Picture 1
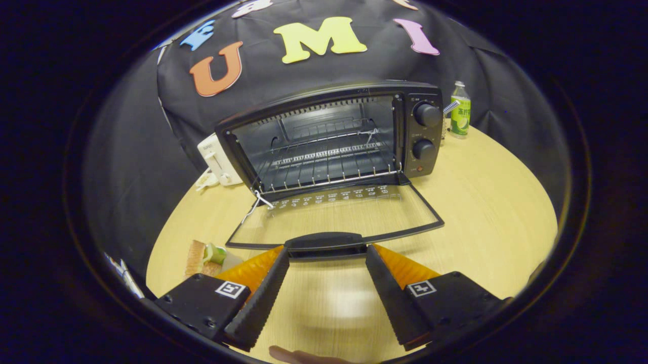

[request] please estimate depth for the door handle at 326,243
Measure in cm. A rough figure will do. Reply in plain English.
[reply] In this image, the depth of the door handle at 326,243 is roughly 15 centimetres.
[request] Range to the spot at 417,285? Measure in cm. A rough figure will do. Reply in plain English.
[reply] The camera sees the spot at 417,285 at a depth of 6 centimetres.
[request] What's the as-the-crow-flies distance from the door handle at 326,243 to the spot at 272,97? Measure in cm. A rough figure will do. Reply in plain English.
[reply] In the real scene, the door handle at 326,243 and the spot at 272,97 are separated by 62 centimetres, point to point.
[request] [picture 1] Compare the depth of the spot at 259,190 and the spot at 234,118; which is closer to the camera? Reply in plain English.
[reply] Checking the spot at 259,190 against the spot at 234,118, the one with less depth is the spot at 234,118.
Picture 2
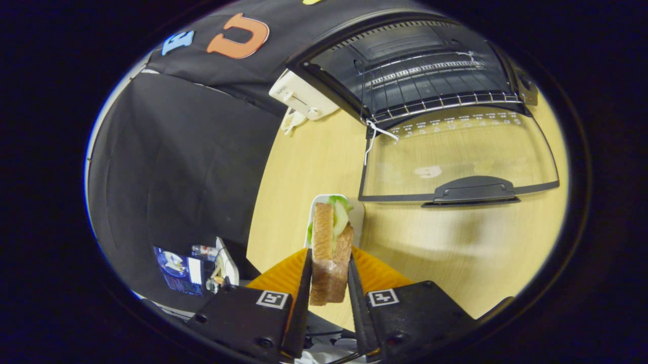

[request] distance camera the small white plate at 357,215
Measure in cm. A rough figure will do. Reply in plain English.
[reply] In camera coordinates, the small white plate at 357,215 has a depth of 21 centimetres.
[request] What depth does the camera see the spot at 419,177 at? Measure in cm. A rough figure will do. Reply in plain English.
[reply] The spot at 419,177 sits 18 centimetres from the camera.
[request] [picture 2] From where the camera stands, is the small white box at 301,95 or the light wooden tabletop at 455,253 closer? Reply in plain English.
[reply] Between the small white box at 301,95 and the light wooden tabletop at 455,253, the lens is nearest to the light wooden tabletop.
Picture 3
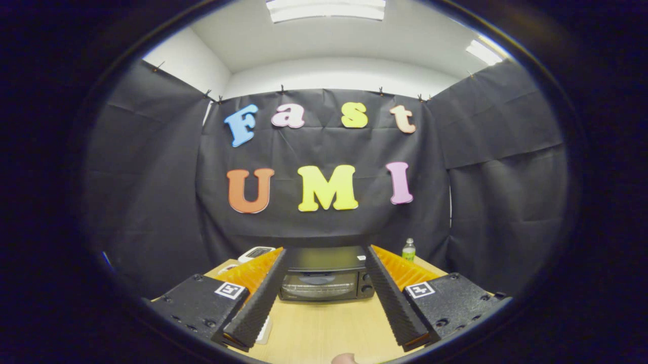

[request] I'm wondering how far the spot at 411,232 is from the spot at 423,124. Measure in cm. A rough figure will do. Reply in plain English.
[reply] The distance separating the spot at 423,124 and the spot at 411,232 is roughly 96 centimetres.
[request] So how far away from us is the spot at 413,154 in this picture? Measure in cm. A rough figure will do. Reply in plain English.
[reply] As far as I can tell, the spot at 413,154 is 100 centimetres from the camera.
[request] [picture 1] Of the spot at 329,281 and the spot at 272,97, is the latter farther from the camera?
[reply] Yes.
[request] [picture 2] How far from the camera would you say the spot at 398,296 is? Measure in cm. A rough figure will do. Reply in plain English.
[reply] From the lens, the spot at 398,296 is about 6 centimetres away.
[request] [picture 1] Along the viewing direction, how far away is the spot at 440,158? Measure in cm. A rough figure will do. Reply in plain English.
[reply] From where the picture was taken, the spot at 440,158 is about 28 centimetres away.
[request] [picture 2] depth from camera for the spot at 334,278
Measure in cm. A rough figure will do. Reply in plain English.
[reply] Relative to the camera, the spot at 334,278 sits at a depth of 10 centimetres.
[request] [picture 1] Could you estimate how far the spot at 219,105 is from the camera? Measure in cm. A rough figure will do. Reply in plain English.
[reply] As far as I can tell, the spot at 219,105 is 50 centimetres from the camera.
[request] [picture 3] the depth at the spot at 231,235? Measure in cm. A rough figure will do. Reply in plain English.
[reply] The range from the camera to the spot at 231,235 is 81 centimetres.
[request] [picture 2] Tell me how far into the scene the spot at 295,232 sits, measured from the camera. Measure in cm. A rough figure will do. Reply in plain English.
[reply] Seen from the camera, the spot at 295,232 lies at a depth of 30 centimetres.
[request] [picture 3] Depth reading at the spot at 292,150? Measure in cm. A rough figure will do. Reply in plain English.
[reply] From the lens, the spot at 292,150 is about 99 centimetres away.
